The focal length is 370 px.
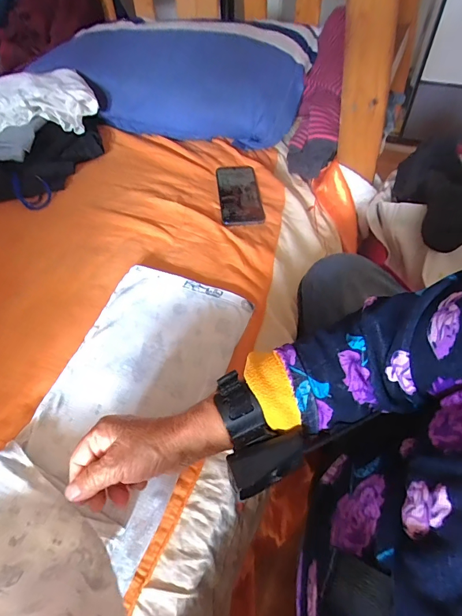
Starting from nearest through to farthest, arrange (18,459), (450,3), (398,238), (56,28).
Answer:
(18,459)
(398,238)
(56,28)
(450,3)

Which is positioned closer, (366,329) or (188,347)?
(366,329)

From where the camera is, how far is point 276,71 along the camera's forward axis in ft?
2.700

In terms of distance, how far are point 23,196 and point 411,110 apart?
1471 millimetres

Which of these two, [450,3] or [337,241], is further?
[450,3]

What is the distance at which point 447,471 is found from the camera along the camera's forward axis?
205 millimetres

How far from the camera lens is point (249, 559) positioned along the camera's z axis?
57.3 centimetres

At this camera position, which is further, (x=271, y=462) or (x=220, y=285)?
(x=220, y=285)

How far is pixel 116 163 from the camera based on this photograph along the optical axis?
80.0 cm

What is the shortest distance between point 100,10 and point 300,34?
2.172ft

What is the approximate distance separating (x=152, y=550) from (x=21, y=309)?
1.191 ft

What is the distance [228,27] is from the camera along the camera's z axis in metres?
0.838

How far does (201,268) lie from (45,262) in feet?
0.817

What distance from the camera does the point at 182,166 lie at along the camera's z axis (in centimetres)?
77.0

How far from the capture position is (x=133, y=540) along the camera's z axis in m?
0.343

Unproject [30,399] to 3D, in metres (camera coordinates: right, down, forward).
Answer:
(-0.242, 0.110, 0.443)

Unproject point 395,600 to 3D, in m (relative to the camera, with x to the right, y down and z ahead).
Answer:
(0.089, 0.158, 0.199)

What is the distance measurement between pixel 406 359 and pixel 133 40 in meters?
0.960

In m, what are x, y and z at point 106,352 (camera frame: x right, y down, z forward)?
(-0.160, 0.058, 0.473)

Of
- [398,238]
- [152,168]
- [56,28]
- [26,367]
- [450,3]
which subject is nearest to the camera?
[26,367]

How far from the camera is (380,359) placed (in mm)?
307

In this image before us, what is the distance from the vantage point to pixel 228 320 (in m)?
0.504

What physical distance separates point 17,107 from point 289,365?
0.754 m
